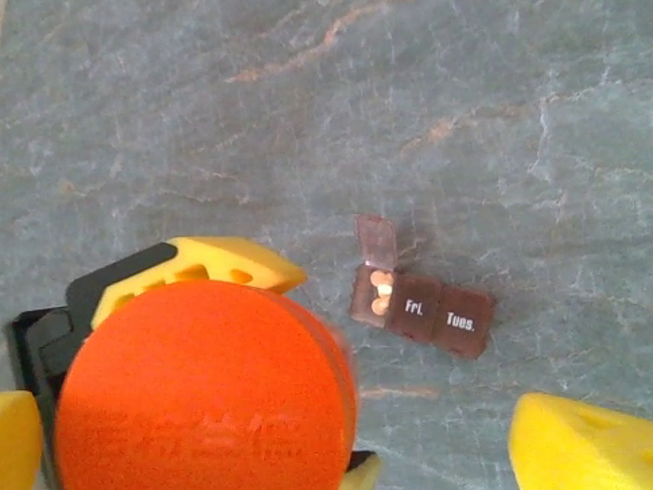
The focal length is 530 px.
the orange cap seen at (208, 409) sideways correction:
1 cm to the left
